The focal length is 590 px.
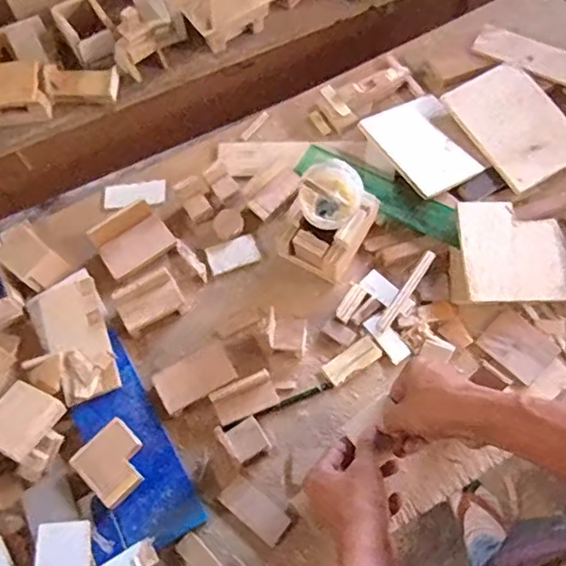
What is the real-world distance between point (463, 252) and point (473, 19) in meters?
0.392

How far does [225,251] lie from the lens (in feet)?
2.378

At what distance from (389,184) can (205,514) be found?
433mm

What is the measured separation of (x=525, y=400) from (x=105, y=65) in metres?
0.680

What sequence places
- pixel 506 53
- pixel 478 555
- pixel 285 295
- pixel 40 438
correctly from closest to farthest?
1. pixel 40 438
2. pixel 285 295
3. pixel 506 53
4. pixel 478 555

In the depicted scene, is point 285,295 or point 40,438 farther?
point 285,295

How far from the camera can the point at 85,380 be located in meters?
0.641

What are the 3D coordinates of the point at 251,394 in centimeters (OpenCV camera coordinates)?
(-3.5, 12.2, 65.1)

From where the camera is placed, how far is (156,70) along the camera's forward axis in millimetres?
807

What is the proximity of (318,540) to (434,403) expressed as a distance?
0.674 feet

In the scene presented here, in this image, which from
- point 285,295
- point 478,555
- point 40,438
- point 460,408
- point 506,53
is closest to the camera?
point 460,408

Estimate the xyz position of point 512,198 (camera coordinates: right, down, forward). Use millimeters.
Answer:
(282, -104, 732)

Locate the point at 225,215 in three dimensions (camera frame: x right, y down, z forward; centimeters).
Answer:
(-7.1, -8.4, 73.3)

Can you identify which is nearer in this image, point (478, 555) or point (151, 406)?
point (151, 406)

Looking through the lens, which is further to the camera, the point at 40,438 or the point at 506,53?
the point at 506,53

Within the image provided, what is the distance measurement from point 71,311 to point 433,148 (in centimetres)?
48.2

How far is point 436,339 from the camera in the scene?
66.8 centimetres

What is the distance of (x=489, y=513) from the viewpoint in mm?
1271

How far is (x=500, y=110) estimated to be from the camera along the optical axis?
0.759m

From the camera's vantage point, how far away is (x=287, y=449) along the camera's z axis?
2.078 ft

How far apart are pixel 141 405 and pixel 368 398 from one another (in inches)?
9.72

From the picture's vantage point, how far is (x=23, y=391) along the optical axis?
0.617 metres

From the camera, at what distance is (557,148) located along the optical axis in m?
0.735
